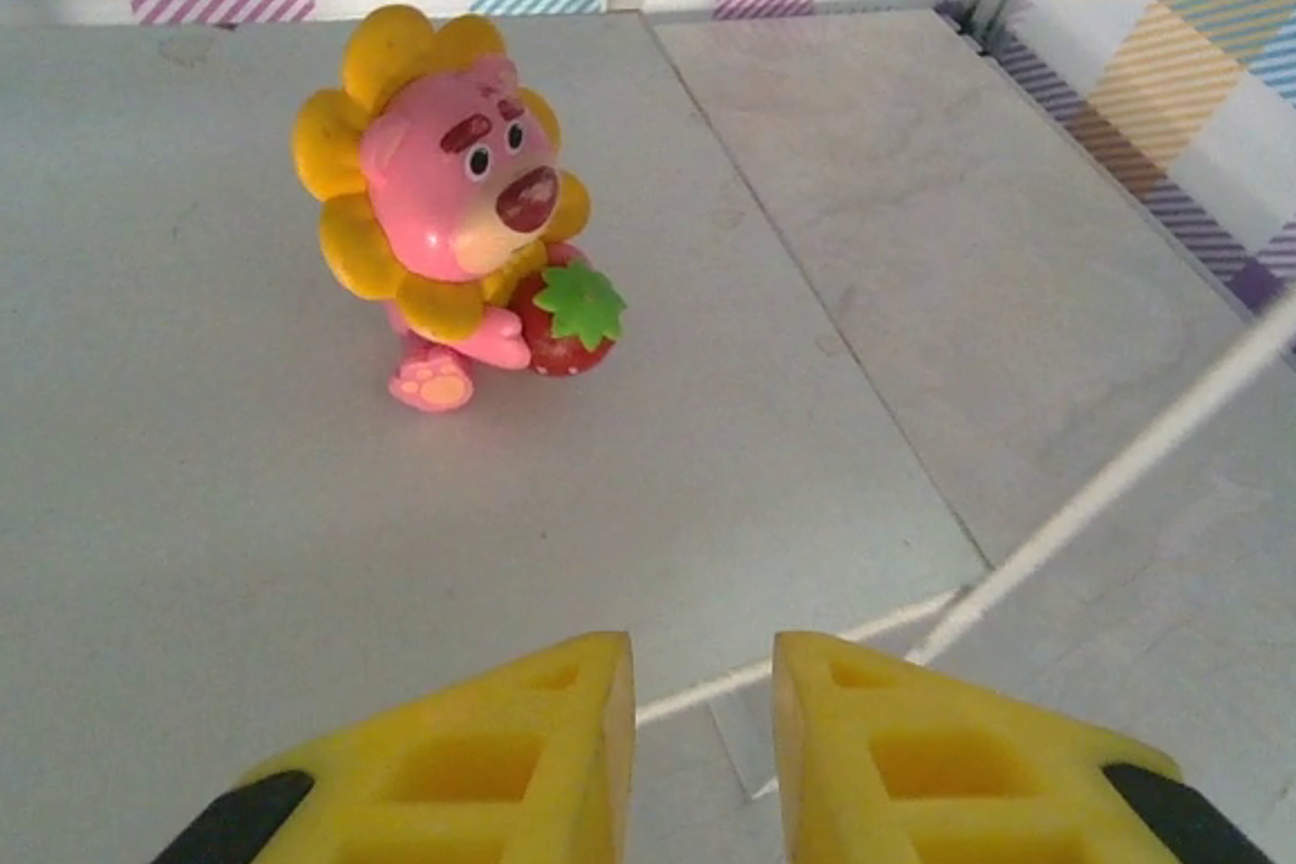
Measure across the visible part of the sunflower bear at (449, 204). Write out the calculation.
True size ≈ 6.3 cm
Endpoints: (386, 7), (501, 367)
Size in pixels = √((501 - 386)² + (367 - 7)²) = 378 px
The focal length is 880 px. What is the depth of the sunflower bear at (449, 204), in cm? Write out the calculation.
Depth = focal length × true size / size in pixels = 880 × 6.3 / 378 = 14.7 cm
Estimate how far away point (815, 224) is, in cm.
48.7
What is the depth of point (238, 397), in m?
0.159
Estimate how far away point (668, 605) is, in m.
0.153
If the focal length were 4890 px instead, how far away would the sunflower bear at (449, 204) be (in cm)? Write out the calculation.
Depth = focal length × true size / size in pixels = 4890 × 6.3 / 378 = 81.5 cm
